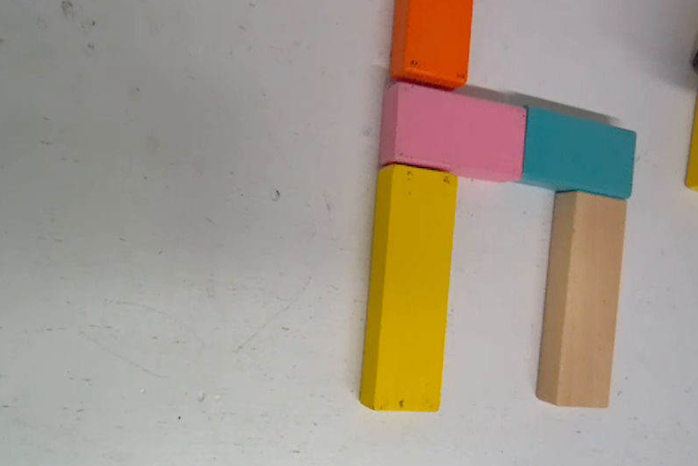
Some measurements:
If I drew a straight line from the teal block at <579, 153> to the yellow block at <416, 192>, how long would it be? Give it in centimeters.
about 8.0 centimeters
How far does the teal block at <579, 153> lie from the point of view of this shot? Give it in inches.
about 9.9 inches
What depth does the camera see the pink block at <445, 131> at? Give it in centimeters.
about 22.9 centimeters
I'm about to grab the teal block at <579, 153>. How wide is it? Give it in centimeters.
about 2.9 centimeters
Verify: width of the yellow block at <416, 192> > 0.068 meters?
no
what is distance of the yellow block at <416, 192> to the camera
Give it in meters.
about 0.227 meters
